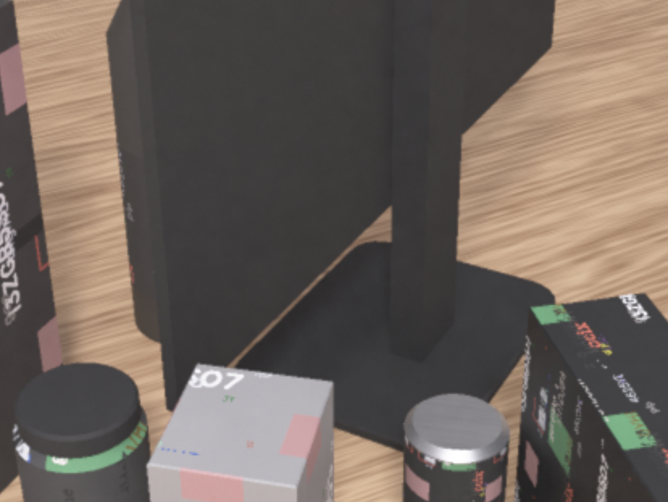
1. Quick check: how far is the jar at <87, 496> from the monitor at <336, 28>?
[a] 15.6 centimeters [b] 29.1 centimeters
b
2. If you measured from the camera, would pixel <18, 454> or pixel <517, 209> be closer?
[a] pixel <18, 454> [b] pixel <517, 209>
a
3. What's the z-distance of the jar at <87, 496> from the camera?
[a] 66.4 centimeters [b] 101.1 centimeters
a
